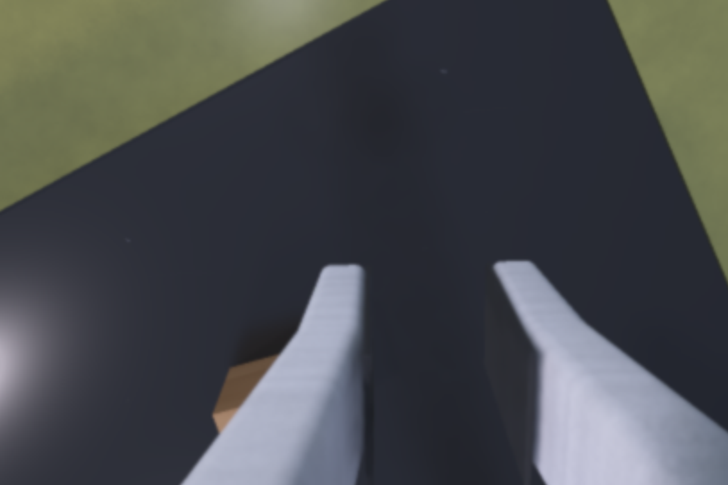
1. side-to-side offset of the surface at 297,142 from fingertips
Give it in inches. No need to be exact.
2 in left or so.
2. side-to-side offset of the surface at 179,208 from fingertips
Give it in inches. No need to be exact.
4 in left or so.
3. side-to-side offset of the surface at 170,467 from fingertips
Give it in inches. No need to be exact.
4 in left or so.
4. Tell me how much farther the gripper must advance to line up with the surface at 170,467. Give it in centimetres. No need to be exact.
It's 14 cm.
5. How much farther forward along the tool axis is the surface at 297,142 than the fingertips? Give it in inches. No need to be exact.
Approx. 6 in.
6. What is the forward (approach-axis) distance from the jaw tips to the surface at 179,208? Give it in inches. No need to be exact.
Around 6 in forward.
